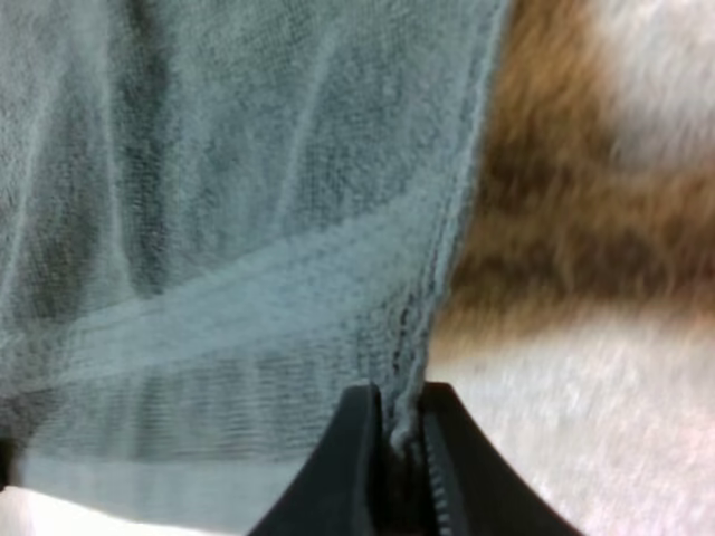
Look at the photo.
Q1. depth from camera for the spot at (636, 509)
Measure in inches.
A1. 7.4 inches

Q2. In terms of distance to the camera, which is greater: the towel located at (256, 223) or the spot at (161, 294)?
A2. The spot at (161, 294)

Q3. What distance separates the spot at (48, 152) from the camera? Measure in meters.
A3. 0.202 meters

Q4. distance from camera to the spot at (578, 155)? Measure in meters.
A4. 0.167 meters

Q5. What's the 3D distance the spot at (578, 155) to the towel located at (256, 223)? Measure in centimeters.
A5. 8.0 centimeters

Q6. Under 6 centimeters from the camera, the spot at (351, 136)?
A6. No

